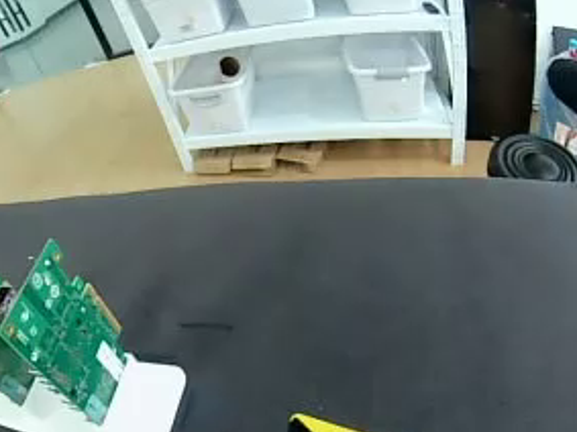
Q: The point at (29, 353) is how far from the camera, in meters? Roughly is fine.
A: It's about 0.18 meters away.
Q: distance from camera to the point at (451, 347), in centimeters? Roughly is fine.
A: Somewhere near 29 centimeters.
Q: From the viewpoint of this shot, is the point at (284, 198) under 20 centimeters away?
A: No.
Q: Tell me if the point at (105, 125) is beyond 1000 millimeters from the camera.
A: Yes.
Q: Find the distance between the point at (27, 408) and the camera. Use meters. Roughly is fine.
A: It's 0.28 meters away.
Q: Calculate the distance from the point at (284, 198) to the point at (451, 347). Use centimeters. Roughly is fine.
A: Roughly 22 centimeters.
